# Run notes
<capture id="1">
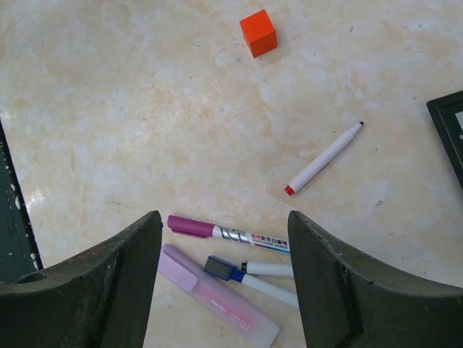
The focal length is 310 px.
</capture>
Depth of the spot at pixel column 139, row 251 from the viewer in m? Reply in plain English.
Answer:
From the lens, the spot at pixel column 139, row 251 is about 0.111 m away.
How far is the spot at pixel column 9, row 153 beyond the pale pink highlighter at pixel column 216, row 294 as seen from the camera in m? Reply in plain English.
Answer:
How much farther the spot at pixel column 9, row 153 is than the pale pink highlighter at pixel column 216, row 294 from the camera: 0.083 m.
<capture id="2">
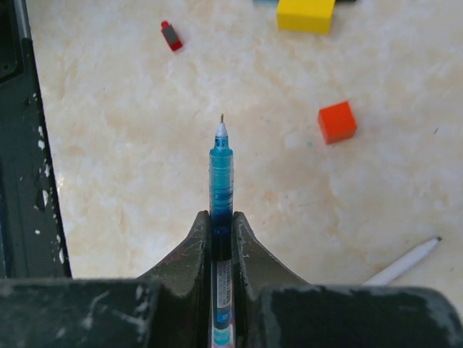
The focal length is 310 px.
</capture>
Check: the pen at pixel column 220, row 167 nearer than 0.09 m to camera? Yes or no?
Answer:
No.
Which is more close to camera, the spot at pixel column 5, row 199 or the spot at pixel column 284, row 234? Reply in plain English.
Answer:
Between the spot at pixel column 5, row 199 and the spot at pixel column 284, row 234, the one more in the foreground is the spot at pixel column 284, row 234.
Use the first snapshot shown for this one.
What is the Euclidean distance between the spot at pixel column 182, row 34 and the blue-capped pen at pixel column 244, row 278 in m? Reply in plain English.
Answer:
Measured in 3D, the distance from the spot at pixel column 182, row 34 to the blue-capped pen at pixel column 244, row 278 is 0.241 m.
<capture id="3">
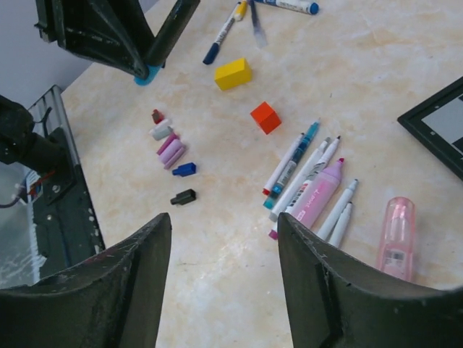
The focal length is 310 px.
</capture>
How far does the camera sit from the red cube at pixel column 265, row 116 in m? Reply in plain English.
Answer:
The depth at the red cube at pixel column 265, row 116 is 0.383 m.
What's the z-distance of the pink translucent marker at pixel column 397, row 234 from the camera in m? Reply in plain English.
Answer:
The pink translucent marker at pixel column 397, row 234 sits 0.255 m from the camera.
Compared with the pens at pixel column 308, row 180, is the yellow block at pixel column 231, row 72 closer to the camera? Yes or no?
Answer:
No.
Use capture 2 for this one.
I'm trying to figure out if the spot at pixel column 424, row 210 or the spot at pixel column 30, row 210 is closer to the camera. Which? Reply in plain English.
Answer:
The spot at pixel column 424, row 210 and the spot at pixel column 30, row 210 differ in depth, and the closer of them is the spot at pixel column 424, row 210.
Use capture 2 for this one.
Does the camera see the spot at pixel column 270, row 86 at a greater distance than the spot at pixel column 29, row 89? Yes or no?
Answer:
No.
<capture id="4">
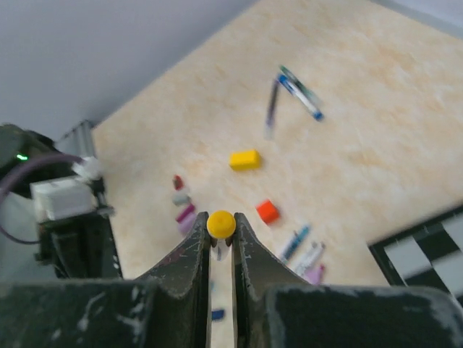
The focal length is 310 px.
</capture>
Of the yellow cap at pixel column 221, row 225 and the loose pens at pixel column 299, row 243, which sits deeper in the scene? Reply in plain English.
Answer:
Of the yellow cap at pixel column 221, row 225 and the loose pens at pixel column 299, row 243, the one farther from the camera is the loose pens.
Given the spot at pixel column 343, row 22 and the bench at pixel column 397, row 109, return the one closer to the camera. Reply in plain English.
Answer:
Between the bench at pixel column 397, row 109 and the spot at pixel column 343, row 22, the nearer to the camera turns out to be the bench at pixel column 397, row 109.
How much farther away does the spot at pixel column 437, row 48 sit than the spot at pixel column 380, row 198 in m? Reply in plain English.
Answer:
Compared with the spot at pixel column 380, row 198, the spot at pixel column 437, row 48 is farther from the lens by 0.079 m.
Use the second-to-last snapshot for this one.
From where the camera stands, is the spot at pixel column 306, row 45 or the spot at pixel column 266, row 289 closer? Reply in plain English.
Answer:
Of the spot at pixel column 266, row 289 and the spot at pixel column 306, row 45, the one nearer the lens is the spot at pixel column 266, row 289.
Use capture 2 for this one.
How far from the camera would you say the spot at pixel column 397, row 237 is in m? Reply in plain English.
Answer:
The depth at the spot at pixel column 397, row 237 is 0.251 m.
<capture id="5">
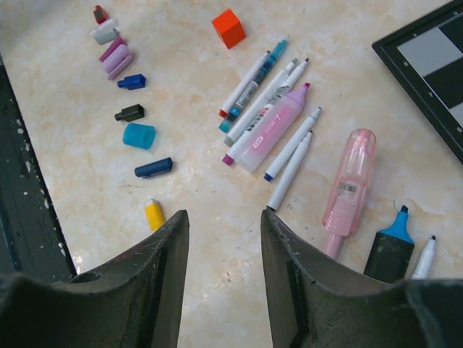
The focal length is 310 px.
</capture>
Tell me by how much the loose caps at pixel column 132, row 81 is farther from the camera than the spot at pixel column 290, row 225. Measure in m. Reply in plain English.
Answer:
Relative to the camera, the loose caps at pixel column 132, row 81 are deeper than the spot at pixel column 290, row 225 by 0.095 m.
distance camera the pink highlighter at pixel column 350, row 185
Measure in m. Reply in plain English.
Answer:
In camera coordinates, the pink highlighter at pixel column 350, row 185 has a depth of 0.251 m.
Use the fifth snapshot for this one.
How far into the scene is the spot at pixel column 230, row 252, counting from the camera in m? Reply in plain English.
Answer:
From the lens, the spot at pixel column 230, row 252 is about 0.284 m away.
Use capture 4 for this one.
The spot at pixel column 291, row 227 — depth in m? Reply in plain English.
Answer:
The spot at pixel column 291, row 227 has a depth from the camera of 0.472 m.
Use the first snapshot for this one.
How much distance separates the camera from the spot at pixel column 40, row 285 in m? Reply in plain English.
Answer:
Seen from the camera, the spot at pixel column 40, row 285 lies at a depth of 0.065 m.
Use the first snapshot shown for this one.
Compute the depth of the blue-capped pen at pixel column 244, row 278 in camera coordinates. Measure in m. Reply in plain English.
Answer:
The z-distance from the camera to the blue-capped pen at pixel column 244, row 278 is 0.252 m.
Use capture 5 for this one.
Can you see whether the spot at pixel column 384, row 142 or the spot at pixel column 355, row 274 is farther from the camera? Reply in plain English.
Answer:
Ranking the spot at pixel column 384, row 142 and the spot at pixel column 355, row 274 by depth, the farther comes out as the spot at pixel column 384, row 142.
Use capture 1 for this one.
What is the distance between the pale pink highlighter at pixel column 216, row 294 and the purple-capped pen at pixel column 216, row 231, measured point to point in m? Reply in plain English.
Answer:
A string stretched from the pale pink highlighter at pixel column 216, row 294 to the purple-capped pen at pixel column 216, row 231 would measure 0.051 m.
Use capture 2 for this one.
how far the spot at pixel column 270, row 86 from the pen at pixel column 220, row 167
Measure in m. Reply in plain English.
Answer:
The spot at pixel column 270, row 86 and the pen at pixel column 220, row 167 sit about 0.207 m from each other.
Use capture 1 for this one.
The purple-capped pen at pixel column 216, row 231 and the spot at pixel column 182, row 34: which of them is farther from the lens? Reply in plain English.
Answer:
Depth comparison of the purple-capped pen at pixel column 216, row 231 and the spot at pixel column 182, row 34: the farther is the spot at pixel column 182, row 34.
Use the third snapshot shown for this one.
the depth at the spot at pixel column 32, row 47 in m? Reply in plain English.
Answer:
In camera coordinates, the spot at pixel column 32, row 47 has a depth of 0.740 m.
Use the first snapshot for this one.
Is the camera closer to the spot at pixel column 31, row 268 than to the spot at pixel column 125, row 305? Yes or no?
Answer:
No.
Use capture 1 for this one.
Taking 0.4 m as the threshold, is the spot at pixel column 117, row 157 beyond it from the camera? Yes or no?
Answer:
No.
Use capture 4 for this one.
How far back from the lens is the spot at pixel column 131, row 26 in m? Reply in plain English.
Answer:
From where the picture was taken, the spot at pixel column 131, row 26 is about 0.788 m away.
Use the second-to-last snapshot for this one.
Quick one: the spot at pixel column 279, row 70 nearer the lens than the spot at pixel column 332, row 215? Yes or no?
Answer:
No.
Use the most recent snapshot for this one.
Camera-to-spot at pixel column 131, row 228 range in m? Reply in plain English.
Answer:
Looking through the camera, the spot at pixel column 131, row 228 is about 0.324 m away.
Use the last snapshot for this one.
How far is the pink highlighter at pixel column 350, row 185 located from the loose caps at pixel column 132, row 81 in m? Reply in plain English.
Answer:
The actual distance between the pink highlighter at pixel column 350, row 185 and the loose caps at pixel column 132, row 81 is close to 0.270 m.
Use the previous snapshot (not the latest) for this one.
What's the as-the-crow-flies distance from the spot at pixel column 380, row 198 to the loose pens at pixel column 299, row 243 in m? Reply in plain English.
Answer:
The real-world distance between the spot at pixel column 380, row 198 and the loose pens at pixel column 299, row 243 is approximately 0.130 m.
